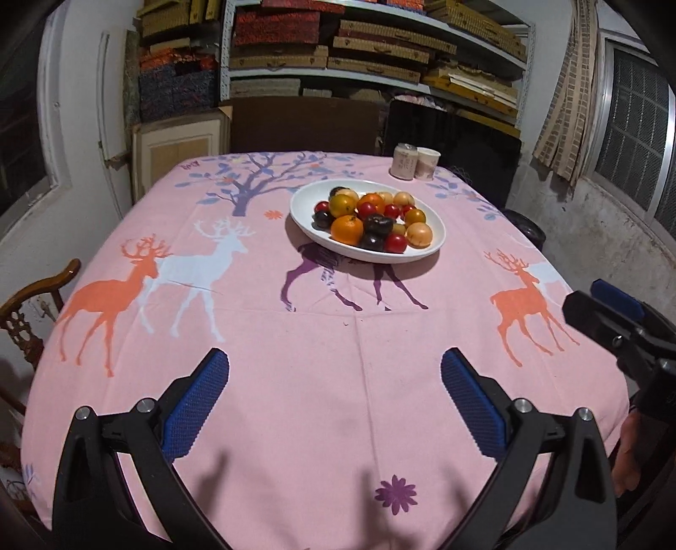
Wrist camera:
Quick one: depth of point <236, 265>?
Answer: around 12.8 inches
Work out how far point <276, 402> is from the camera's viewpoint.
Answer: around 7.9 inches
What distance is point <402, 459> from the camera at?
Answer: around 6.7 inches
